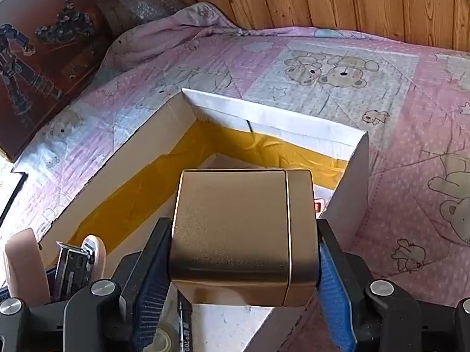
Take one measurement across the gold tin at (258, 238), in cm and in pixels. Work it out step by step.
True size ≈ 5.0 cm
Endpoints: (171, 238), (317, 238)
Size in pixels = 317 - 171 = 146 px
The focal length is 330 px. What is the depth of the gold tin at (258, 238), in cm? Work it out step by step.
Distance from the camera = focal length · true size / size in pixels = 330 · 5.0 / 146 = 11.3 cm
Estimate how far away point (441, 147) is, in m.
0.35
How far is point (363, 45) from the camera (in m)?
0.53
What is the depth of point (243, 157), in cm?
40.0
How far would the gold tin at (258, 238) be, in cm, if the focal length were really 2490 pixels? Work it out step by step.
Distance from the camera = focal length · true size / size in pixels = 2490 · 5.0 / 146 = 85.3 cm
